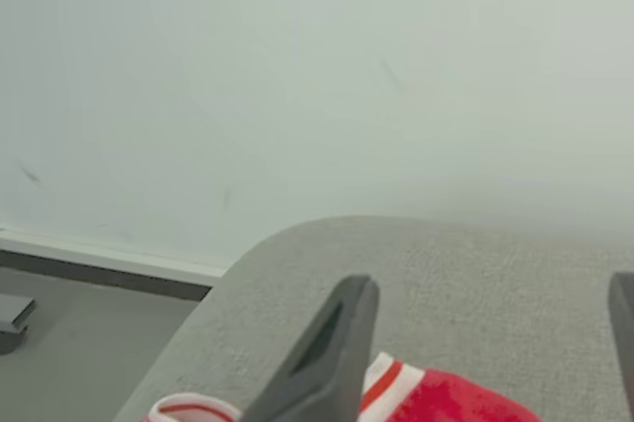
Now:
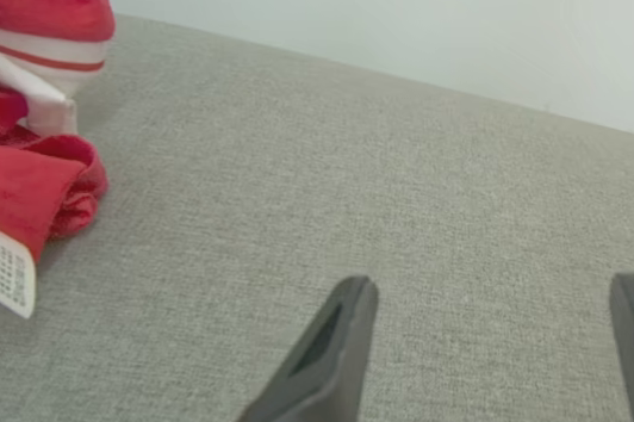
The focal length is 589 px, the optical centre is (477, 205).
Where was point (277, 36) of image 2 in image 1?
[576, 192]
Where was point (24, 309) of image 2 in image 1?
out of view
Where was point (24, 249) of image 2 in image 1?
out of view
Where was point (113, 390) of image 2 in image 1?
out of view
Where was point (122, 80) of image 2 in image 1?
out of view
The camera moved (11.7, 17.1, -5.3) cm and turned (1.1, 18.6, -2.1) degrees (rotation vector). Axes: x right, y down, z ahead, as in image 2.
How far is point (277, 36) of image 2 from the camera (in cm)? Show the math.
Match in image 1: (576, 192)
Lens distortion: small
Corrected for the turn = (576, 192) rotated by (-1.1, -18.6, 2.1) degrees = (383, 204)
Disparity in y = 204 - 36 = 168 px
Pixels from centre = 204 - 205 = -1 px
Depth = (focal length * move down - pixels from centre * move ahead) / disparity = (589 * 17.1 - (-1) * (-5.3)) / 168 = (10071.9 - 5.3) / 168 = 10066.6 / 168 = 59.9 cm
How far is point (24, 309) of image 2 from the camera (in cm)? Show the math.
Match in image 1: out of view, so can't triangulate
Estimated depth ~ 15.5 cm
